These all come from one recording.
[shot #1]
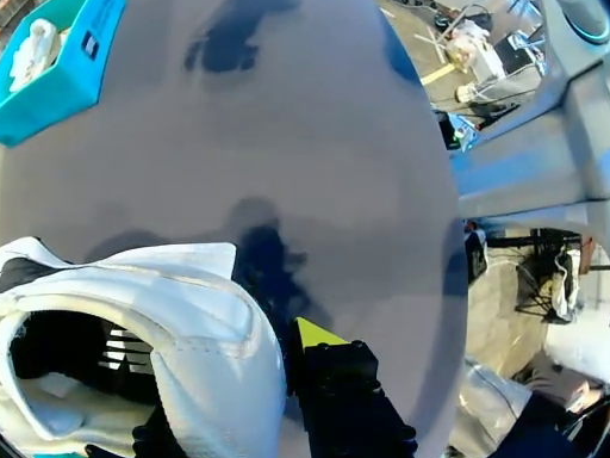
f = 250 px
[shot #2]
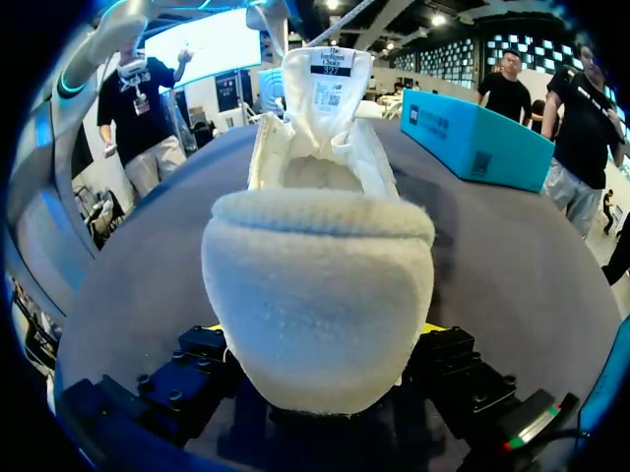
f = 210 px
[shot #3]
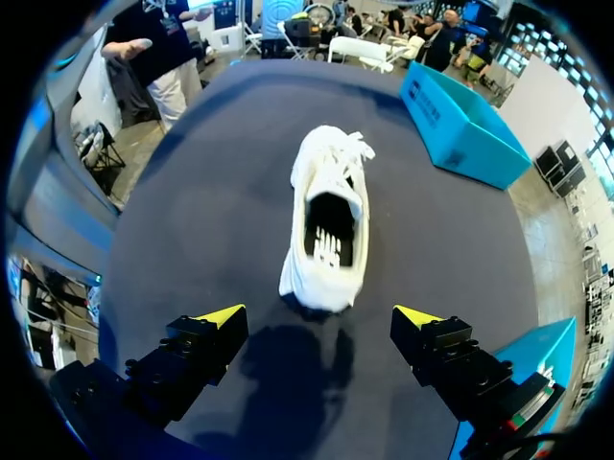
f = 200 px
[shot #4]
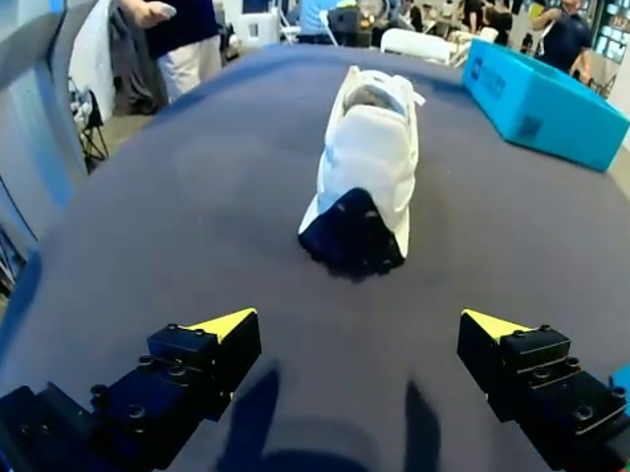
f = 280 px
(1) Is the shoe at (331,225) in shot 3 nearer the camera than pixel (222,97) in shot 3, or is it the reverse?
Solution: shoe at (331,225) in shot 3
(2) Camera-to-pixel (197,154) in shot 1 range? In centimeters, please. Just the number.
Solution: 33
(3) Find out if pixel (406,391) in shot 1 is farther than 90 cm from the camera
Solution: No
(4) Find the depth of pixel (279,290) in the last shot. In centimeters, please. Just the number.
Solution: 21
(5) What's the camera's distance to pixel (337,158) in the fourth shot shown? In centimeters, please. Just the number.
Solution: 17
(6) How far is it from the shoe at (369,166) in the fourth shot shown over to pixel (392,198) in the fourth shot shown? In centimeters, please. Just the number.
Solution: 3
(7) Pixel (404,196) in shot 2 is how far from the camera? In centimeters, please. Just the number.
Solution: 26
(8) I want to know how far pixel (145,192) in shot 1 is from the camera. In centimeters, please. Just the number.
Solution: 32
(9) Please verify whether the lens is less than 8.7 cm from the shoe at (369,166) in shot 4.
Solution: No
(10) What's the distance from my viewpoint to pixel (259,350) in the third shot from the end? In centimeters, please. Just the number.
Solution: 5
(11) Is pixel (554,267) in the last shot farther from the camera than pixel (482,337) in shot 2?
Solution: Yes
